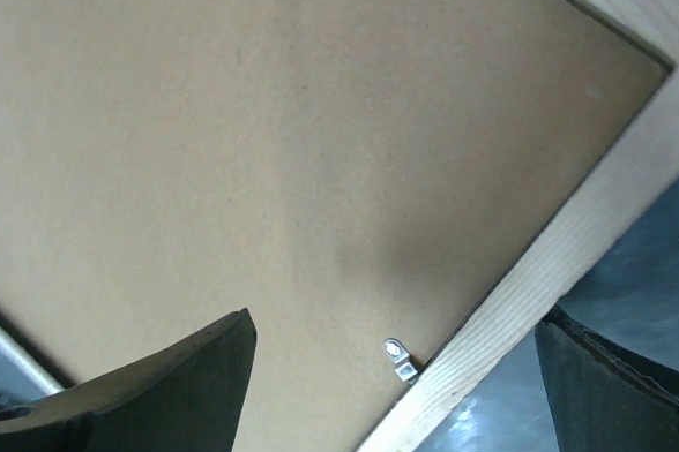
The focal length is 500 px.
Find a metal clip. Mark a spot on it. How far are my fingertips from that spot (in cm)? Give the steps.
Where the fingertips would meet: pixel (392, 322), depth ≈ 15.0 cm
Metal clip: pixel (405, 367), depth ≈ 18.1 cm
Forward = object depth - fingertip depth = 18.1 - 15.0 = 3.1 cm
Right of the fingertips ≈ 0.4 cm
Down from the fingertips ≈ 2.0 cm
Straight-line distance = sqrt(forward^2 + right^2 + down^2) = sqrt(3.1^2 + 0.4^2 + 2.0^2) = 3.7 cm
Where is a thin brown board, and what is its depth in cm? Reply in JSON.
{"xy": [300, 155], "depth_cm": 17.2}
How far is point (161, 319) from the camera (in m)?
0.232
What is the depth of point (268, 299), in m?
0.198
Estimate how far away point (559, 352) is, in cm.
12.8
